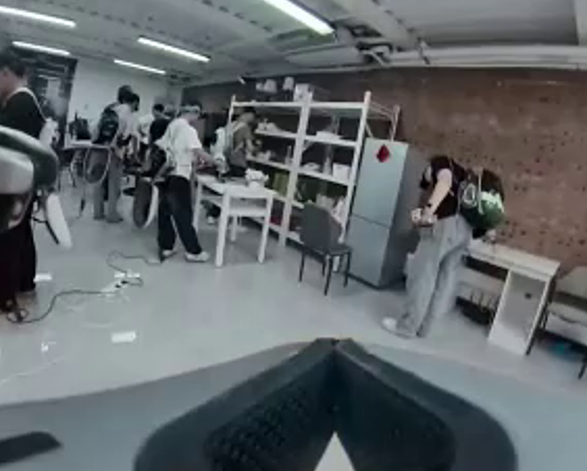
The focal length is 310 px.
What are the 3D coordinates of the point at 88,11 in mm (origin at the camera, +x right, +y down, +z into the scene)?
(-3457, -3451, 3951)

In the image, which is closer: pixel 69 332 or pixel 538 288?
pixel 69 332

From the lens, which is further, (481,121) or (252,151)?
(252,151)

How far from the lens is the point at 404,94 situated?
340.2 cm

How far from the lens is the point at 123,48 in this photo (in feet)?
17.521

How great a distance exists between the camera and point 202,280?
2.846 metres

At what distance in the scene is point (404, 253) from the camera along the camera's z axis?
3397 mm

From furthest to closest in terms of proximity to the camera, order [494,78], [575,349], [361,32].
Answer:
[361,32]
[494,78]
[575,349]

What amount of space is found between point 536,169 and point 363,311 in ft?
6.851

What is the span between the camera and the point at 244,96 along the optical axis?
17.831ft

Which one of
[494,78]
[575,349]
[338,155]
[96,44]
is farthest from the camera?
[96,44]

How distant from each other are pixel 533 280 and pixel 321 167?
275.7cm

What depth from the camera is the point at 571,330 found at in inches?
82.89

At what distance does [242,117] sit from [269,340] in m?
3.083

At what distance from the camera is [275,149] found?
4820mm

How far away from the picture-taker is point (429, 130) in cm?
320.5

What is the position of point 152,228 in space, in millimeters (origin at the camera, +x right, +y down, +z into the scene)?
(-1807, -65, 3965)

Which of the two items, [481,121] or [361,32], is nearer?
[481,121]

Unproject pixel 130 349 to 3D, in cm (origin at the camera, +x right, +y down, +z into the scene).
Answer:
(-96.7, 68.2, 178.0)

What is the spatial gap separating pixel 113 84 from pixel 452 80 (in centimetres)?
629.5

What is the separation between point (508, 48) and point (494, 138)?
35.23 inches

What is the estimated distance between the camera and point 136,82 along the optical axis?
5.761 m

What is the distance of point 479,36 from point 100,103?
676.9 cm
